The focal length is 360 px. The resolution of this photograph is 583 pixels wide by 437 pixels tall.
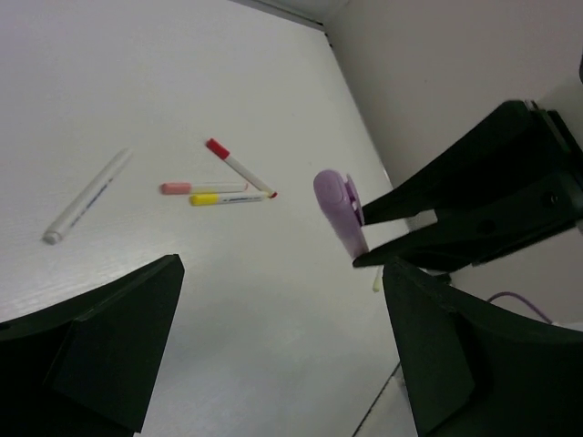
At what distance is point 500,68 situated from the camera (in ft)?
2.44

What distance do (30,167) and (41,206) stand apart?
35 millimetres

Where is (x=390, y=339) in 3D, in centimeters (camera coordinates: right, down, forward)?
(17.0, 21.5, 63.5)

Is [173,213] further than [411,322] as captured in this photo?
Yes

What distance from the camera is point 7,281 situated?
0.27 meters

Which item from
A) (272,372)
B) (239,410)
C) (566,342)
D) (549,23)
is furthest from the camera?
(549,23)

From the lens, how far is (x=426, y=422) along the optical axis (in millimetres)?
101

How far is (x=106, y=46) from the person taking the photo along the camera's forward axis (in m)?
0.40

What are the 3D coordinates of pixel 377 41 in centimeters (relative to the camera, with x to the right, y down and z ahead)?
(20.4, -43.7, 87.3)

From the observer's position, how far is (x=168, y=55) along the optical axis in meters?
0.46

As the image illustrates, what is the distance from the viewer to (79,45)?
0.38m

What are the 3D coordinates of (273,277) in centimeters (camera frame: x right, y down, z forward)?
(-2.8, 7.8, 47.5)

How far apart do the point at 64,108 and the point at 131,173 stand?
3.33 inches

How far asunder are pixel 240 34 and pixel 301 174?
257 millimetres

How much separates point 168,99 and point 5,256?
0.824 feet

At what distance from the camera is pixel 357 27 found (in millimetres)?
892

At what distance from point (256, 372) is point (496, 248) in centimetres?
30.1

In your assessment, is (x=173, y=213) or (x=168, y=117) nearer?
(x=173, y=213)

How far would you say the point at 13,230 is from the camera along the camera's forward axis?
28.2cm

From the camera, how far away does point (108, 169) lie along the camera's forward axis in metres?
0.35

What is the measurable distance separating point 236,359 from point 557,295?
2.508 feet

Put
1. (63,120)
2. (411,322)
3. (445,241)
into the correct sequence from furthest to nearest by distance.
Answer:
(63,120), (445,241), (411,322)

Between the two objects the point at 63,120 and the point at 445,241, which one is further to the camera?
the point at 63,120
